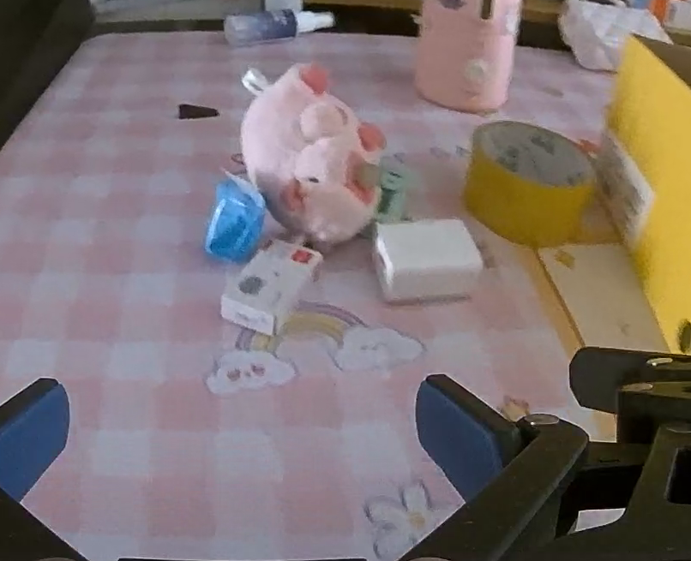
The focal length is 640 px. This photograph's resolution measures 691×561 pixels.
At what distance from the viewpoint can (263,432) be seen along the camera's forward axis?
0.27 meters

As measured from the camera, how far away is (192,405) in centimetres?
27.6

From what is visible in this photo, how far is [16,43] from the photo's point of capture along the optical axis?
0.50m

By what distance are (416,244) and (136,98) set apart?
0.30m

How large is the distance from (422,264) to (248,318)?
9.2cm

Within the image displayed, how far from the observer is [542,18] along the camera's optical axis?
69.8 cm

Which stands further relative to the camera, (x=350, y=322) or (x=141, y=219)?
(x=141, y=219)

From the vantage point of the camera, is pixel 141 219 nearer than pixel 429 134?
Yes

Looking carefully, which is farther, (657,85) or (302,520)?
(657,85)

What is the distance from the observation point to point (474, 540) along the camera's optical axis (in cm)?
7.1

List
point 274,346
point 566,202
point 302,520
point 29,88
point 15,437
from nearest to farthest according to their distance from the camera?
point 15,437 < point 302,520 < point 274,346 < point 566,202 < point 29,88

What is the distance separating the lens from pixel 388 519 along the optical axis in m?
0.24

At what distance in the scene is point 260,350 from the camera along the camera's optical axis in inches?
12.00

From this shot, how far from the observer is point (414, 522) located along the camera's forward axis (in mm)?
242

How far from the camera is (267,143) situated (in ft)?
1.15

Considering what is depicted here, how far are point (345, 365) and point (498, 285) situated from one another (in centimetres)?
10.8

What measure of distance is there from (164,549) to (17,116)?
1.309ft

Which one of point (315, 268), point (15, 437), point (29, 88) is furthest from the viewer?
point (29, 88)

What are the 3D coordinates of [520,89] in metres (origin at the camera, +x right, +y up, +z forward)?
(0.174, 0.180, 0.586)

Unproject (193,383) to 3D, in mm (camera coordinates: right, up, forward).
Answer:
(-68, -48, 284)

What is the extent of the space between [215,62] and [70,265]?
0.31 meters

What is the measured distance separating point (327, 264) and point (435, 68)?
25.1 cm

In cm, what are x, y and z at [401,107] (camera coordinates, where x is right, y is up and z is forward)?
(4.9, 14.4, 52.6)
